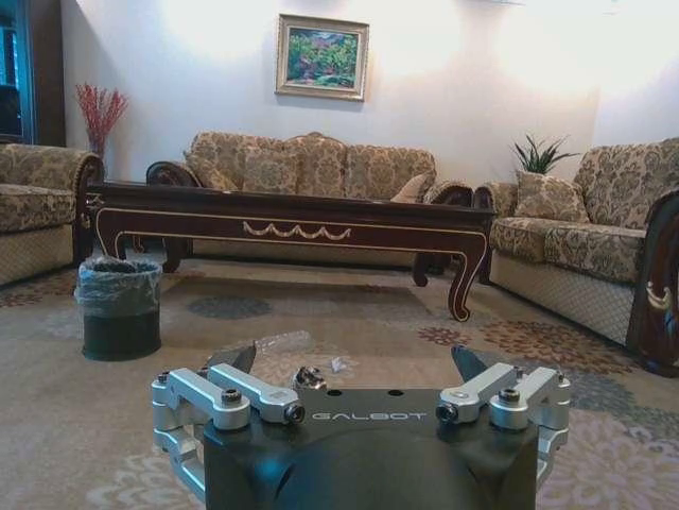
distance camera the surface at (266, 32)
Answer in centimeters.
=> Looks like 357 centimeters.
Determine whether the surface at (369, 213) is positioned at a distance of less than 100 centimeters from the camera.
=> No
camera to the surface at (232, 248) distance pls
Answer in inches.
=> I'd estimate 107 inches.
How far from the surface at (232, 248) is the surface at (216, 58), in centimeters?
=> Somewhere around 191 centimeters.
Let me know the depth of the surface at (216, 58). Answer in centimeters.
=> About 358 centimeters.
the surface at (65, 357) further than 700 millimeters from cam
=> Yes
